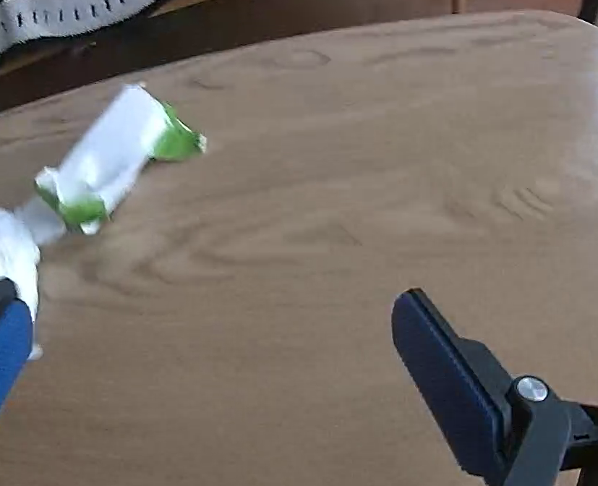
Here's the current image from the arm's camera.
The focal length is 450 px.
In three-dimensional space, how far apart are the spot at (47, 333) and the spot at (137, 100)? Roughly is fine. Say it as you would aloud.
=> Seventeen centimetres
farther from camera: the spot at (259, 9) or the spot at (137, 100)?
=> The spot at (259, 9)
Looking at this photo, what's the depth of the spot at (202, 243)? Roughly is fine. Say it as you would aloud.
=> Twenty-six centimetres
What's the distance from my viewpoint to the spot at (60, 436)? Roughly is fine. Say it as you would aloud.
=> Twenty centimetres
From the camera, how far is the spot at (562, 172)? Roughly is fine. Say it as you would aloud.
=> Twenty-six centimetres
Checking: how far is the spot at (562, 172) from the spot at (259, 9)? Roughly is fine. Say it as you would aloud.
=> One hundred twenty-nine centimetres
How much further away from here is the spot at (47, 333) than the spot at (481, 456)? Roughly is fine. Say it as you would aloud.
=> Sixteen centimetres
How far is the spot at (481, 456) from the spot at (202, 243)? Roughly is fine. Say it as you would aloud.
=> Twenty-one centimetres
